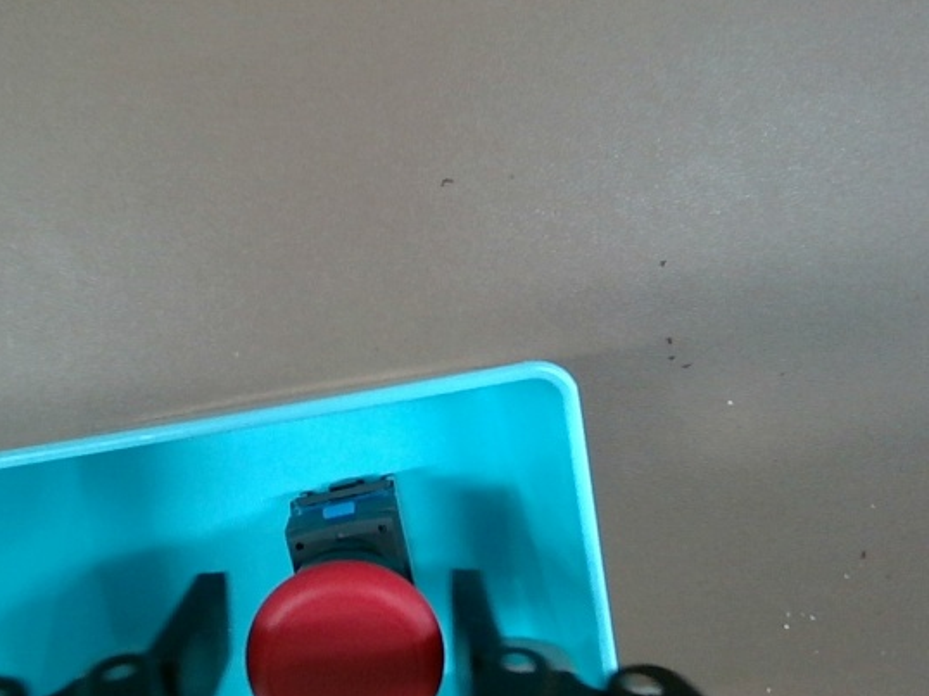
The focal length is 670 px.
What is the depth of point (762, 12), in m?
0.19
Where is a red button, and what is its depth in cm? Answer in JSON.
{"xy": [344, 648], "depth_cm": 12.3}
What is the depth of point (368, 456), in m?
0.20
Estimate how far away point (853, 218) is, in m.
0.20
